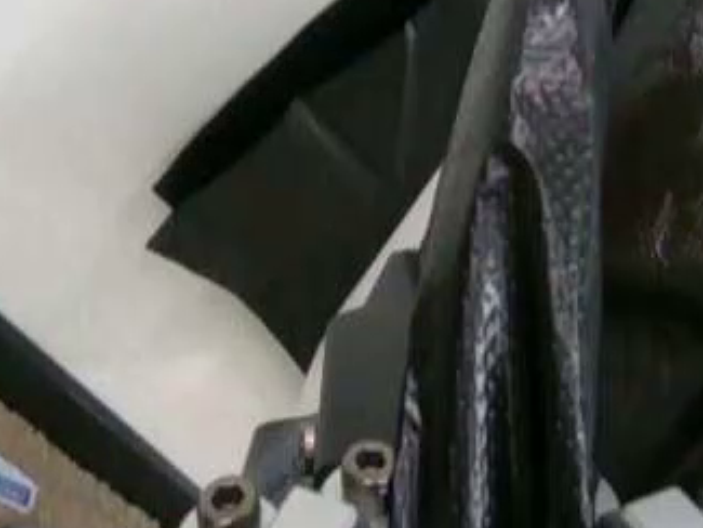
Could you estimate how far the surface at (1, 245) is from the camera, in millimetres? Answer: 448 millimetres
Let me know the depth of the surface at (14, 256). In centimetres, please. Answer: 45 centimetres
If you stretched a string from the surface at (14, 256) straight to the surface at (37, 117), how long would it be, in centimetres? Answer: 9 centimetres
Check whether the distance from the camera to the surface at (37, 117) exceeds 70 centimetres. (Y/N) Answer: N
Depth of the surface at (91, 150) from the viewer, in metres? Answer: 0.41 metres
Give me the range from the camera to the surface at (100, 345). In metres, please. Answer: 0.50 metres
